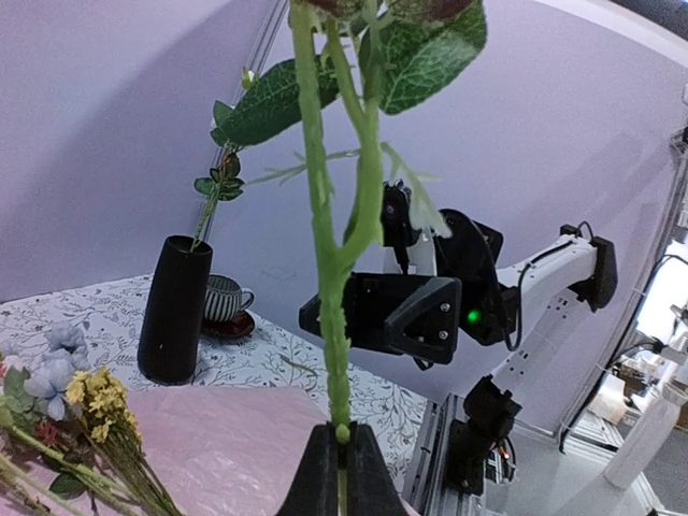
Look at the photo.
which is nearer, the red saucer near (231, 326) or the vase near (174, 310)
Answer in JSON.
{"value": "vase"}
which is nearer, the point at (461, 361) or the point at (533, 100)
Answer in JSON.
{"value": "point at (533, 100)"}
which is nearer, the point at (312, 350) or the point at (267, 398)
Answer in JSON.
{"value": "point at (267, 398)"}
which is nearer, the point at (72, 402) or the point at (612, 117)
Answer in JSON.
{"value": "point at (72, 402)"}
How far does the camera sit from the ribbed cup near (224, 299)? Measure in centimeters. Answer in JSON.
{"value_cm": 68.5}
